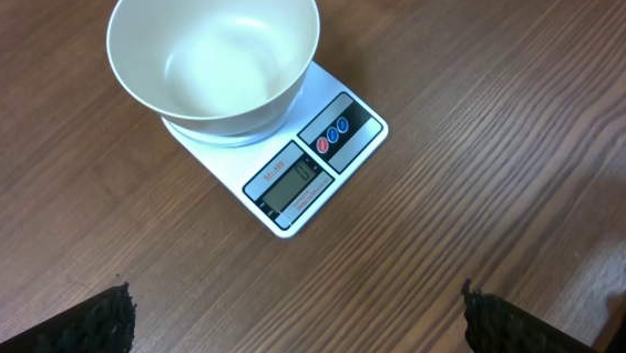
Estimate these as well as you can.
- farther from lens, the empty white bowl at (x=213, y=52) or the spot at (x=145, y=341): The empty white bowl at (x=213, y=52).
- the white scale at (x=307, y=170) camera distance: 13.1 inches.
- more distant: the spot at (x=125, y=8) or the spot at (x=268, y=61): The spot at (x=268, y=61).
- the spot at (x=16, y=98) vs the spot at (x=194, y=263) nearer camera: The spot at (x=194, y=263).
